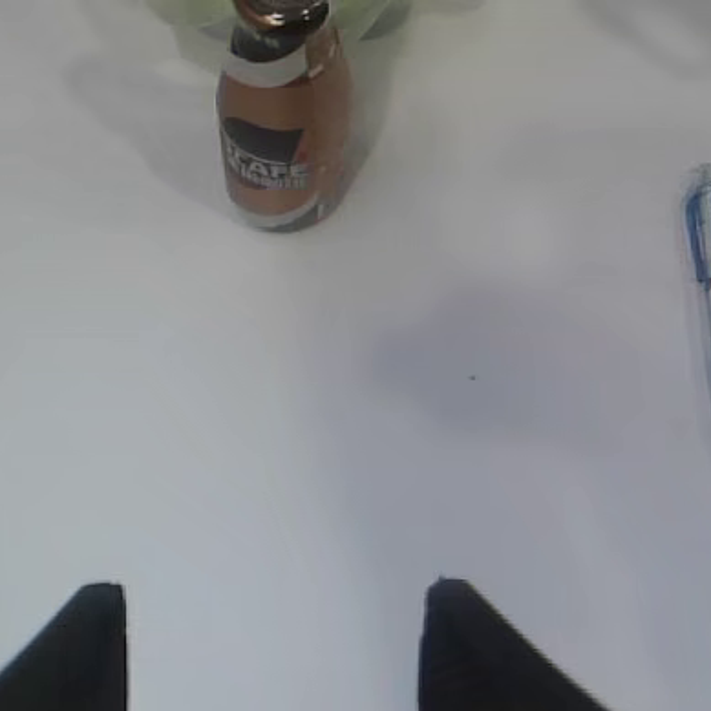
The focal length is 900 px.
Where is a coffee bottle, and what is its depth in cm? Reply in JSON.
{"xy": [282, 99], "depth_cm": 34.5}
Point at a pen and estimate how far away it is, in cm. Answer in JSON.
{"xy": [704, 211], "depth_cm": 42.9}
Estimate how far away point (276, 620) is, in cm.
39.1
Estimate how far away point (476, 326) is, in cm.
42.5
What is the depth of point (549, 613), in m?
0.389
